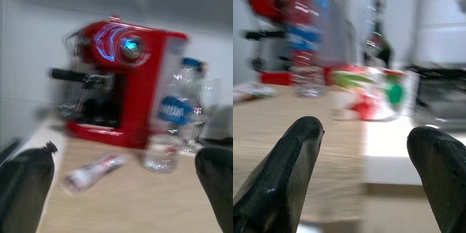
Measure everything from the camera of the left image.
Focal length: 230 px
To pick up the tube located at x=92, y=170, how wide is it across?
=> approximately 30 mm
